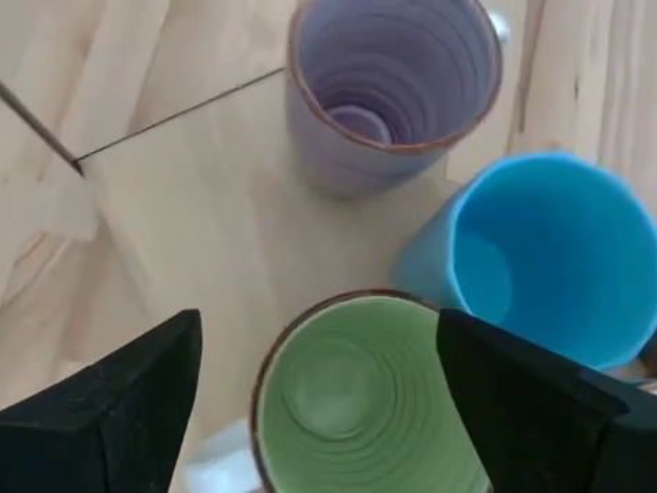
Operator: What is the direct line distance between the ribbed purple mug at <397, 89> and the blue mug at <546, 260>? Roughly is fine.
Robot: Approx. 12 centimeters.
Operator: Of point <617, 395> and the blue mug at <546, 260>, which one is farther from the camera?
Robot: The blue mug at <546, 260>.
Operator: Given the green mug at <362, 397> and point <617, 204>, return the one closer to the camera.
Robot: Point <617, 204>.
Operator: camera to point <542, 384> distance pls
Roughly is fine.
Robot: Approx. 7 centimeters.
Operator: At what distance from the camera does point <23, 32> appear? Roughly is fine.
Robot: Approx. 31 centimeters.
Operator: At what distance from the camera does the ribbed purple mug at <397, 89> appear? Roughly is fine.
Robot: Approx. 25 centimeters.
